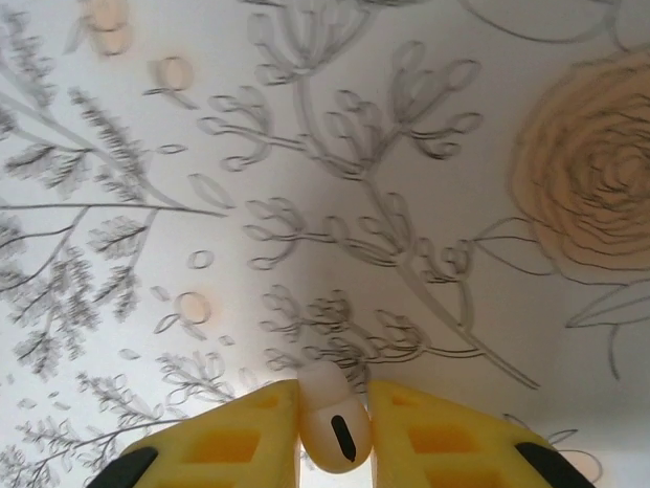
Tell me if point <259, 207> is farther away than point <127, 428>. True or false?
false
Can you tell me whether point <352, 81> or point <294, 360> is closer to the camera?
point <352, 81>
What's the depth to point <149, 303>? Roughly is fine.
107 millimeters
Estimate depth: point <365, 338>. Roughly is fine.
92 millimeters
